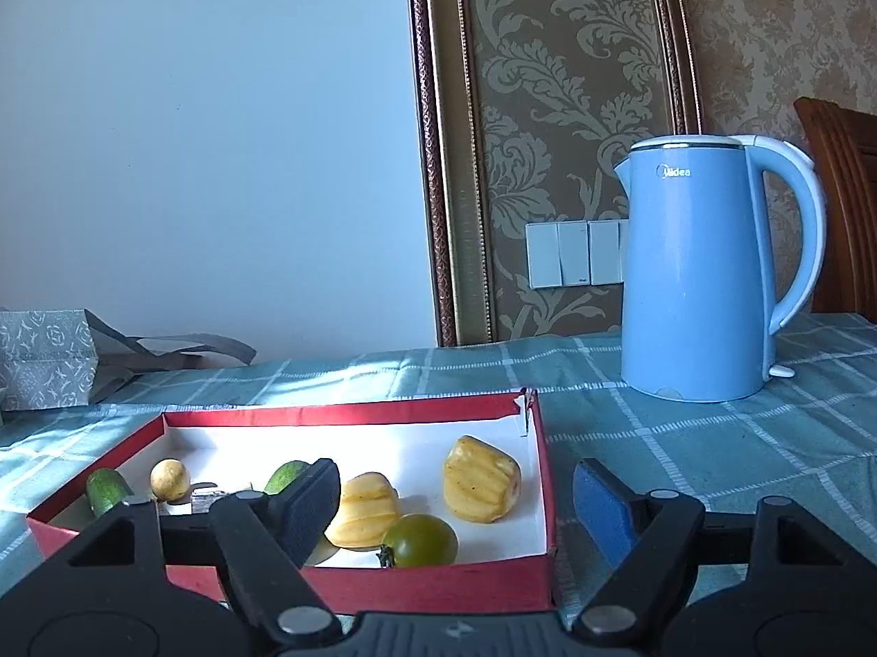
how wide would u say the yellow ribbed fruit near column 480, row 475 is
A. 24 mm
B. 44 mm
B. 44 mm
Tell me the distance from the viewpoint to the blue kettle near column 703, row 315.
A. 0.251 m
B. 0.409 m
B. 0.409 m
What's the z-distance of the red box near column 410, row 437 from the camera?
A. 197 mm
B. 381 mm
B. 381 mm
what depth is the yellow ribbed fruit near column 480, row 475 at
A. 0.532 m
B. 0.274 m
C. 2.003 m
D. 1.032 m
B. 0.274 m
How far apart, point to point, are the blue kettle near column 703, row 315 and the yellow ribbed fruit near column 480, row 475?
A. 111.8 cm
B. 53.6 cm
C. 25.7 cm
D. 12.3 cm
C. 25.7 cm
